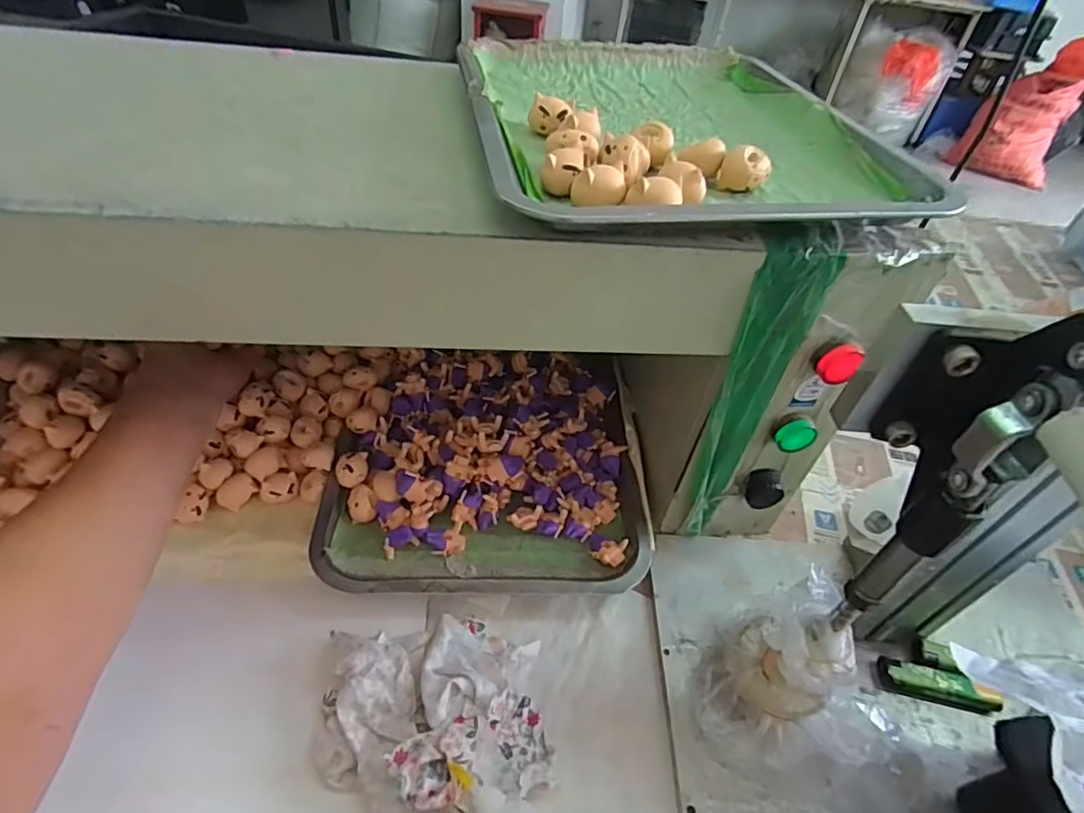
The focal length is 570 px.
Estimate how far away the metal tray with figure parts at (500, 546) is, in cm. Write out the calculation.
Opposite edges: (310, 531), (652, 529)
Actual size: about 31.0 cm
Size in the image = sqrt((652 - 310)^2 + (531 - 529)^2) = 342 px
Depth = focal length * actual size / size in the image = 570 * 31.0 / 342 = 51.7 cm
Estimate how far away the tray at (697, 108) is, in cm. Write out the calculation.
Opposite edges: (488, 176), (961, 189)
Actual size: about 32.2 cm
Size in the image = sqrt((961 - 488)^2 + (189 - 176)^2) = 473 px
Depth = focal length * actual size / size in the image = 570 * 32.2 / 473 = 38.8 cm
